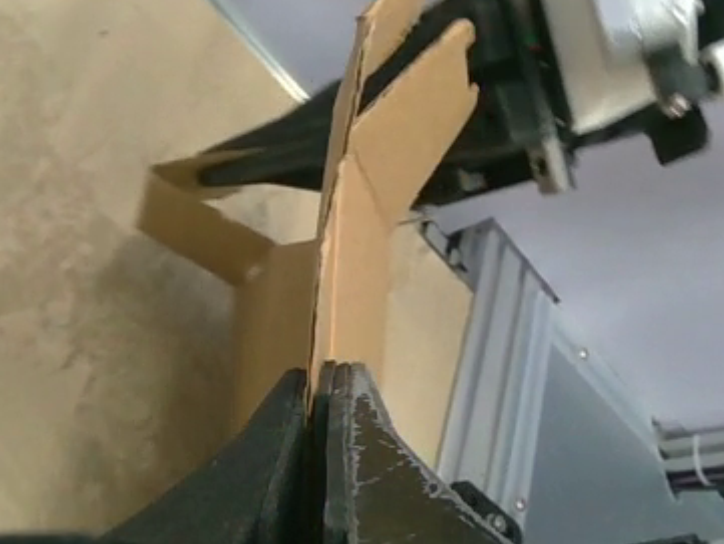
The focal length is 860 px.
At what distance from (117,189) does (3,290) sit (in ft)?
0.25

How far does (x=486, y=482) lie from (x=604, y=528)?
15.9cm

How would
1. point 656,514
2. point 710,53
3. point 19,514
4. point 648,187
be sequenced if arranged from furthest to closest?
1. point 656,514
2. point 648,187
3. point 19,514
4. point 710,53

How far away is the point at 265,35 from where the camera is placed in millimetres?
513

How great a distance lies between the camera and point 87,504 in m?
0.35

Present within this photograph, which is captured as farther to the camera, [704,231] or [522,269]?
[522,269]

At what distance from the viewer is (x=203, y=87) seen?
45.4 cm

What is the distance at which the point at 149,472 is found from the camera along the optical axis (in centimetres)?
37.1

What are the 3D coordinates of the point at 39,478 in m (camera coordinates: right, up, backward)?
(-0.123, -0.078, -0.333)

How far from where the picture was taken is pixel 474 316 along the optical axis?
59.7cm

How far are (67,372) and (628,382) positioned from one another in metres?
0.52

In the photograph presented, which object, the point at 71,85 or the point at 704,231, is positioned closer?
the point at 71,85

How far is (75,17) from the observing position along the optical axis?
0.40 meters

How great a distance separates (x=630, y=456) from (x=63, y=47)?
0.54m

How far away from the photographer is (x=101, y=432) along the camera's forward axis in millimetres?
359

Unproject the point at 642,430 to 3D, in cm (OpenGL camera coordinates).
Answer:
(24.2, -13.5, -74.3)

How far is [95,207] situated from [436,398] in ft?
0.82

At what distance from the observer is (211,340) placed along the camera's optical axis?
0.41m

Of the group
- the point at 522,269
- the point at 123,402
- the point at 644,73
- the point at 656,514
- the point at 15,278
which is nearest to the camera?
the point at 644,73

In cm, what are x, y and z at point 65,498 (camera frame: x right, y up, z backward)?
(-11.5, -8.8, -34.0)

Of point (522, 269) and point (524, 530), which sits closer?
point (524, 530)

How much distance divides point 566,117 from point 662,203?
0.32m

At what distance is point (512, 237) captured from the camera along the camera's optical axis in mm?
646
